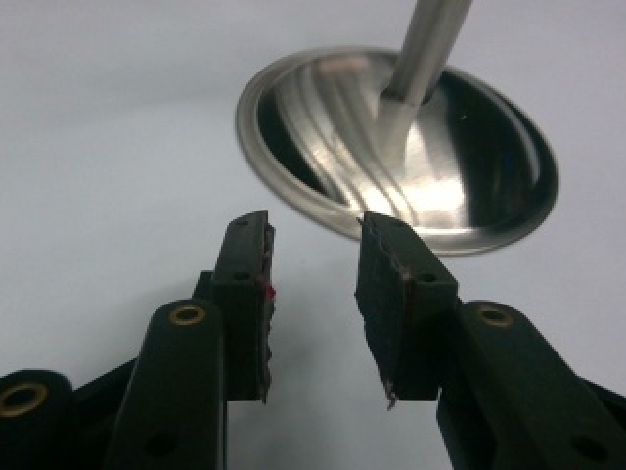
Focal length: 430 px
In the real scene, point (552, 298) and point (26, 114) are separated by 21.8 centimeters, point to point.
In the real scene, point (347, 26) and point (409, 339) are separated by 24.1 centimeters, point to point.
In the real scene, point (464, 65) and point (325, 53) are separated by 8.7 centimeters, point to point.
Point (464, 65) appears at a camera distance of 25.6 centimeters.
From where the picture was taken, point (325, 53) is about 22.5 centimeters away.
